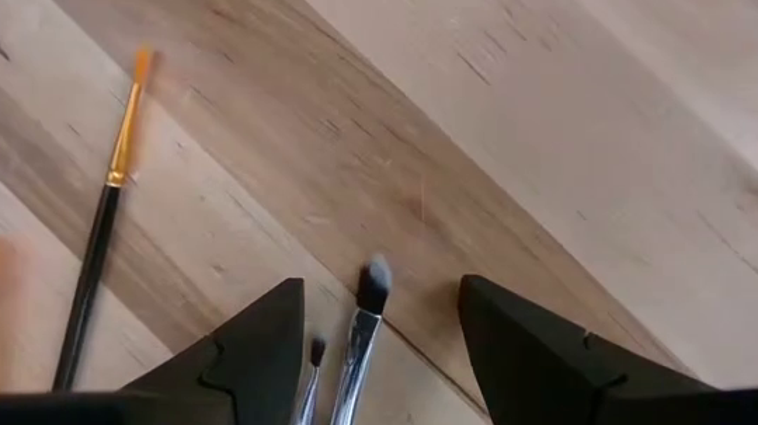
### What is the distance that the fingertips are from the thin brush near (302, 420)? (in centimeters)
3.9cm

